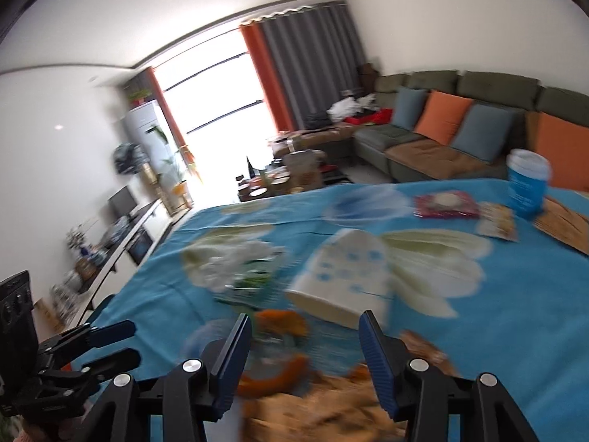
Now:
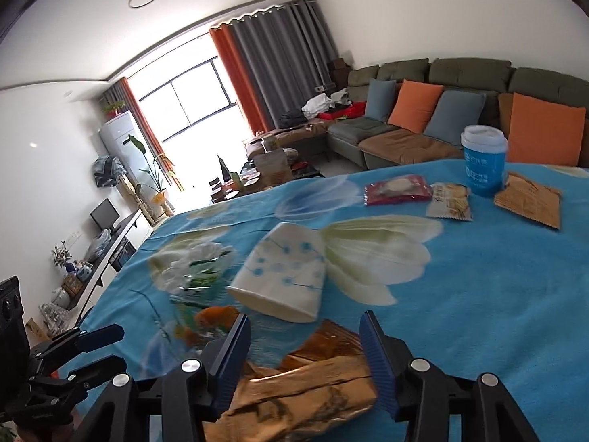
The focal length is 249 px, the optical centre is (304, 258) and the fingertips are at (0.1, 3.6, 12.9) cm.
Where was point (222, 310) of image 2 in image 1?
[283, 314]
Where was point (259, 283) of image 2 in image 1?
[325, 288]
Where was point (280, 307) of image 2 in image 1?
[348, 315]
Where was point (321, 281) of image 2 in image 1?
[390, 290]
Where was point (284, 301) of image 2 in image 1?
[353, 308]
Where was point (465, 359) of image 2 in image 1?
[513, 371]
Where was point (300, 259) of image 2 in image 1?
[368, 267]
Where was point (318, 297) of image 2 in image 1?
[388, 306]
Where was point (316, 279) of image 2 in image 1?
[384, 288]
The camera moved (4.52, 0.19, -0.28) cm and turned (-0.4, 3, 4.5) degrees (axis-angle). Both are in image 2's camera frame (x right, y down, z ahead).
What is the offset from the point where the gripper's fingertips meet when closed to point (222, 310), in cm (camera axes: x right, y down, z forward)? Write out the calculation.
Match in image 1: (283, 314)
Lens distortion: too large to triangulate
Depth ≈ 21.0 cm
Right of the camera ≈ -7.4 cm
Down from the camera ≈ 4.6 cm
From the fingertips = (right, down, depth) − fingertips = (-7.4, 4.6, 21.0) − (0.1, 3.6, 12.9) = (-7.5, 1.0, 8.1) cm
Between the fingers? no
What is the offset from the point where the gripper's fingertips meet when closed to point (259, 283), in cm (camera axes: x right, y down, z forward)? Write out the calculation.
Match in image 1: (325, 288)
Lens distortion: small
Corrected for the turn = (325, 288) rotated by (0.4, -3, -4.5) degrees = (314, 285)
Disparity in x = 314 − 259 = 55 px
Pixels from centre = 314 − 304 = 10 px
Depth = (focal length × move right − pixels from centre × move ahead) ÷ disparity = (249 × 4.52 − 10 × (-0.28)) ÷ 55 = (1125.48 − (-2.8)) ÷ 55 = 1128.28 ÷ 55 = 20.5 cm
Right of the camera = (x − centre x) × depth ÷ focal length = (259 − 304) × 20.5 ÷ 249 = -3.7 cm
Down from the camera = (y − centre y) × depth ÷ focal length = (283 − 258) × 20.5 ÷ 249 = 2.1 cm
From the fingertips = (right, down, depth) − fingertips = (-3.7, 2.1, 20.5) − (0.1, 3.6, 12.9) = (-3.8, -1.5, 7.6) cm
Between the fingers? no
